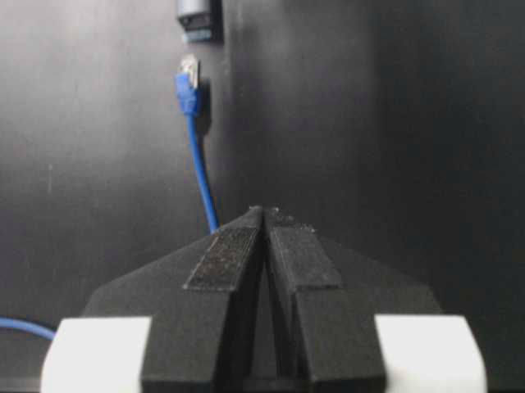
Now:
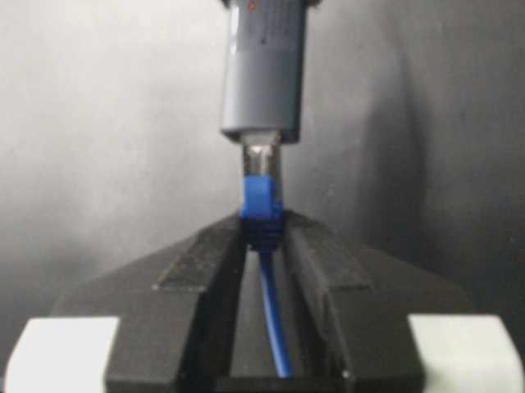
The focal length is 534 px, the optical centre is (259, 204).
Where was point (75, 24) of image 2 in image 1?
out of view
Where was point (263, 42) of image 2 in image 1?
out of view
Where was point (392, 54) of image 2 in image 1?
out of view
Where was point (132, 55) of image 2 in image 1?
out of view
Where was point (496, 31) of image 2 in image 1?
out of view
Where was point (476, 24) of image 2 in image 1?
out of view
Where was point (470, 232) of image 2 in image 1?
[333, 34]
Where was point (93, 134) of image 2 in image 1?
out of view
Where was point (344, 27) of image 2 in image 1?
out of view
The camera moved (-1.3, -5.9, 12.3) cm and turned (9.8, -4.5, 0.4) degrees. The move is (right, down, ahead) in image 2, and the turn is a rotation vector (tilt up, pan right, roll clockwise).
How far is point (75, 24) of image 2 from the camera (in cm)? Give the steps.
Same point in image 1: out of view, so can't triangulate
Estimated depth ≈ 27.6 cm
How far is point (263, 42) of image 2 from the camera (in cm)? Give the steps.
Same point in image 1: out of view, so can't triangulate
Estimated depth ≈ 15.1 cm
